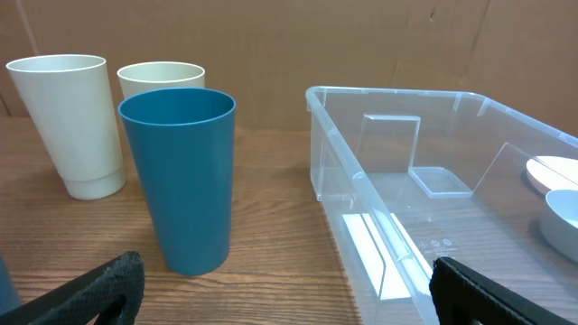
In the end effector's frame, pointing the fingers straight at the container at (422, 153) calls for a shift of 21 centimeters right and 11 centimeters down.
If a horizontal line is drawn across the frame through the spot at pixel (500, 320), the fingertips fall above it.
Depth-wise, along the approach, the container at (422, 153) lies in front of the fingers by 35 centimeters.
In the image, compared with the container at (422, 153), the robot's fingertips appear lower.
